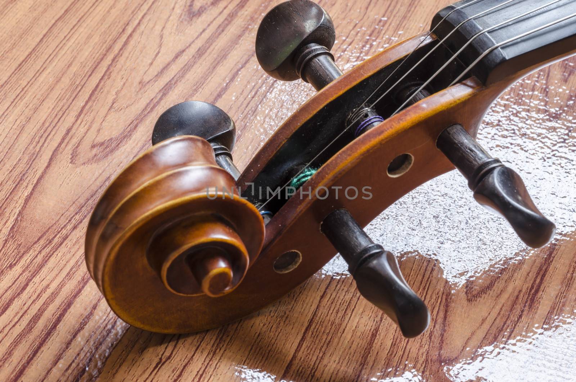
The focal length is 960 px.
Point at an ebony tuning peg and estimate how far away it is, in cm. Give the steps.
Location: (377, 273)
Endpoints: (329, 214), (423, 331)
Apparent size = sqrt((423 - 329)^2 + (331 - 214)^2) = 150 px
True size ≈ 3.8 cm
Depth = focal length * true size / apparent size = 960 * 3.8 / 150 = 24.3 cm
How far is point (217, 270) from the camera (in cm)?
23.7
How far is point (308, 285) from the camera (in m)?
0.295
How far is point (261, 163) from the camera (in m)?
0.276
